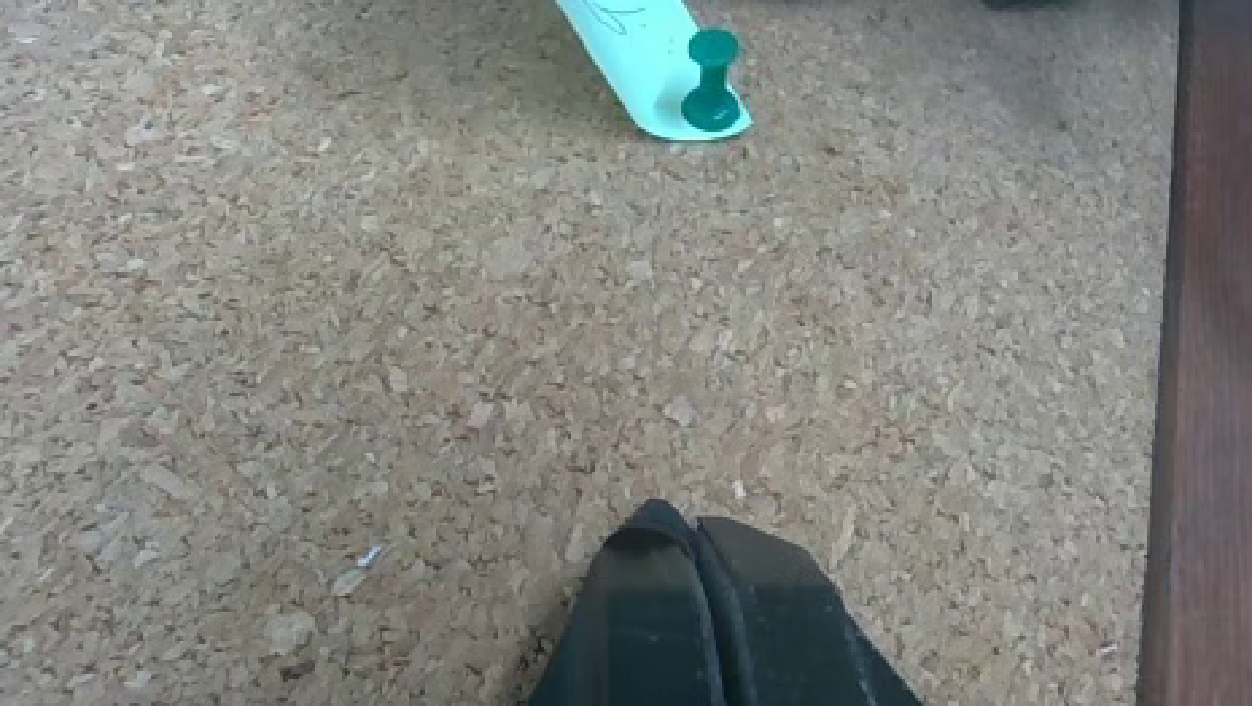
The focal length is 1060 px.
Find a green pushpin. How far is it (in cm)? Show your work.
Pixel: (709, 71)
Endpoints: (710, 30), (710, 130)
Span in the image = 130 − 30 = 100 px
Actual span ≈ 1.3 cm
Distance = focal length × actual span ÷ span in the image = 1060 × 1.3 ÷ 100 = 13.8 cm
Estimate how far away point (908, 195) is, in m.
0.147
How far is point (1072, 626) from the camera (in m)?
0.111
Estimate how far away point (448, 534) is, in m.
0.101
